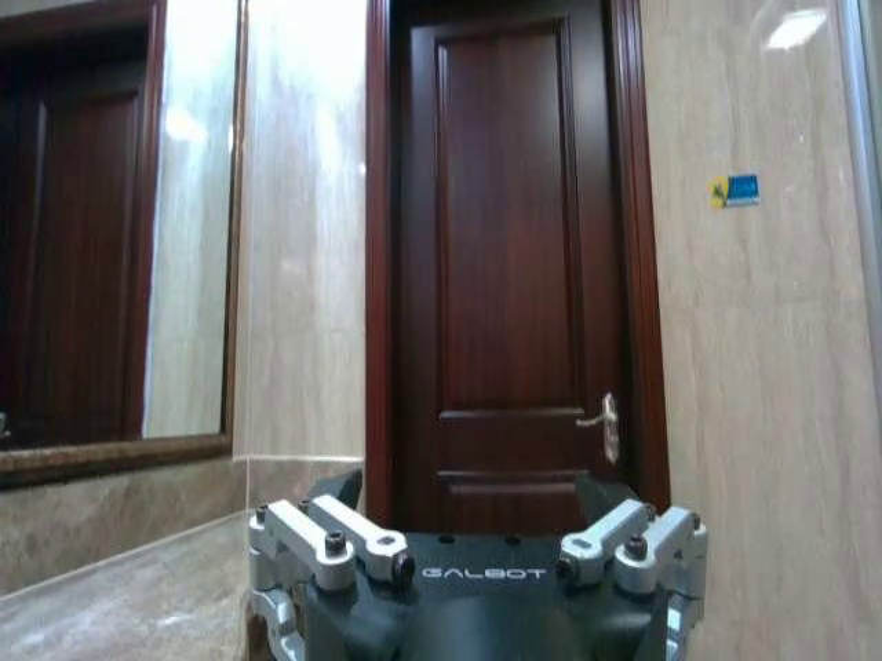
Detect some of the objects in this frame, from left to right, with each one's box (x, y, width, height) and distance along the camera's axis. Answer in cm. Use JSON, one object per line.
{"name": "dark brown wooden door", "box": [0, 63, 149, 383], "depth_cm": 157.3}
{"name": "wood framed mirror", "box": [0, 0, 247, 489], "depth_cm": 160.9}
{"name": "dark brown wooden door", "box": [393, 0, 237, 533], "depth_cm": 135.6}
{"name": "blue and yellow sign", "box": [710, 175, 49, 34], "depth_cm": 120.5}

